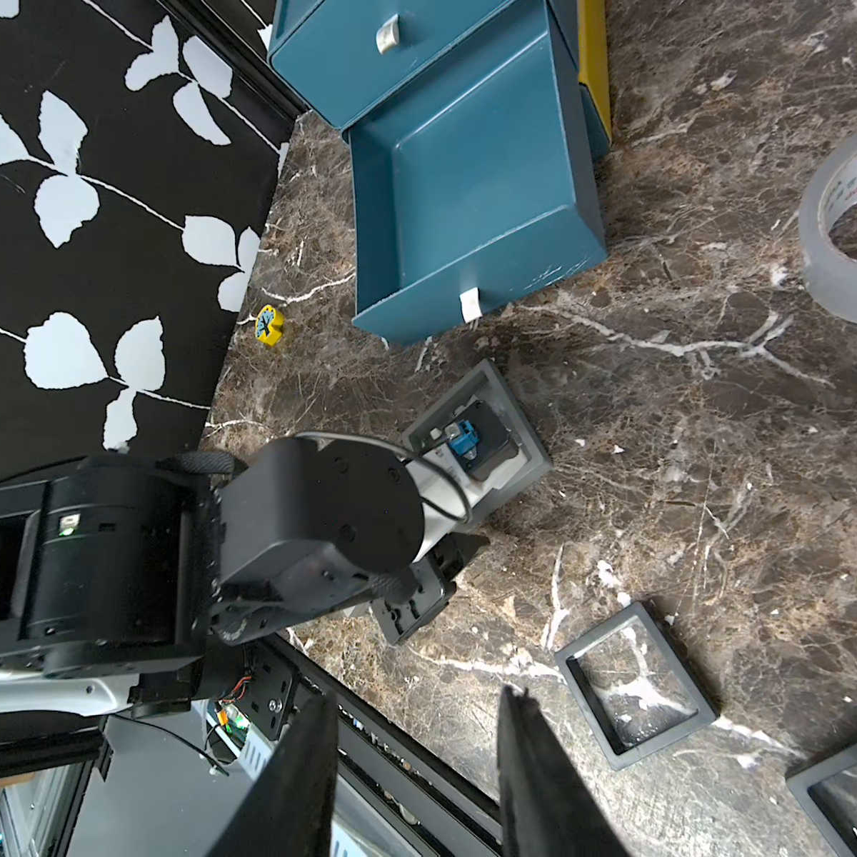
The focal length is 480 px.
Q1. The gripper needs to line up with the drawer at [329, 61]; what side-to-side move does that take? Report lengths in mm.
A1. 64 millimeters to the left, roughly.

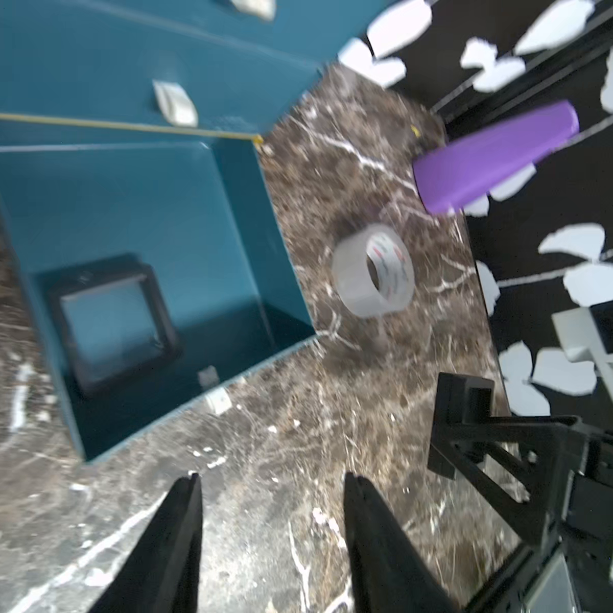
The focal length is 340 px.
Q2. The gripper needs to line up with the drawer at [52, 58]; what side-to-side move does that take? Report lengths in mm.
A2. 103 millimeters to the left, roughly.

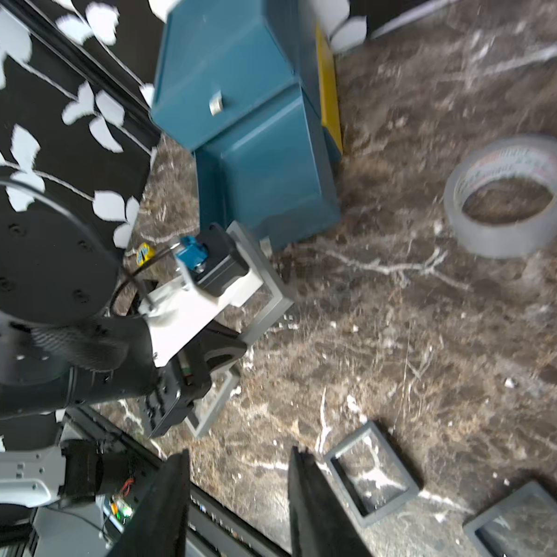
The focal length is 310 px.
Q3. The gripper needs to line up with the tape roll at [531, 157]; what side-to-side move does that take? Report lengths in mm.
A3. 281 millimeters to the right, roughly.

